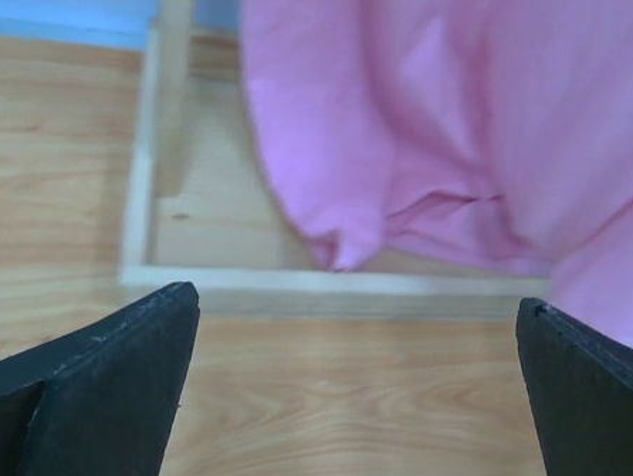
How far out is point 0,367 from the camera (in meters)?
0.093

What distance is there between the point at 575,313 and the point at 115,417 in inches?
10.77

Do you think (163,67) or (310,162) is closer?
(163,67)

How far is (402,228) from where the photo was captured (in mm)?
465

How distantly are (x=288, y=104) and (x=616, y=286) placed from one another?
0.275 m

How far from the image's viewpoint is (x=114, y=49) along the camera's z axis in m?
0.500

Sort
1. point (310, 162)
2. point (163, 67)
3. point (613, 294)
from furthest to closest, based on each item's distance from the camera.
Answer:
point (310, 162) → point (163, 67) → point (613, 294)

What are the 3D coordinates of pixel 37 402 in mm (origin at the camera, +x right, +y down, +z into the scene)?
(-39, 23, 81)

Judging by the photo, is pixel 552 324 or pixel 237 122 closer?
pixel 552 324

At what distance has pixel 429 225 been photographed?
46.7cm

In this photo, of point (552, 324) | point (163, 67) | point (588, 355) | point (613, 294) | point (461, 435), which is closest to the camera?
point (588, 355)

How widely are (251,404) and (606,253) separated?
248 millimetres

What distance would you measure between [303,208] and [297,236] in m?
0.025

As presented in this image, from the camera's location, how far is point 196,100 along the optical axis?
489mm

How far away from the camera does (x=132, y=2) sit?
0.480m

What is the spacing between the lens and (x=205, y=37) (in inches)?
18.75

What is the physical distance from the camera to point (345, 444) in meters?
0.388

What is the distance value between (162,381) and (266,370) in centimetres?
27.6

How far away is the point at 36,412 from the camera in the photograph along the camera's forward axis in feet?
0.265

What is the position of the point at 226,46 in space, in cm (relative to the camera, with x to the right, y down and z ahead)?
(-7.7, -16.5, 48.2)

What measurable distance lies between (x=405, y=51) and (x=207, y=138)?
0.595 feet

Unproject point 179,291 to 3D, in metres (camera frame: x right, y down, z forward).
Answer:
(-0.034, 0.014, 0.142)

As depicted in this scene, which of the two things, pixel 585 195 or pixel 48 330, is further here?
pixel 48 330
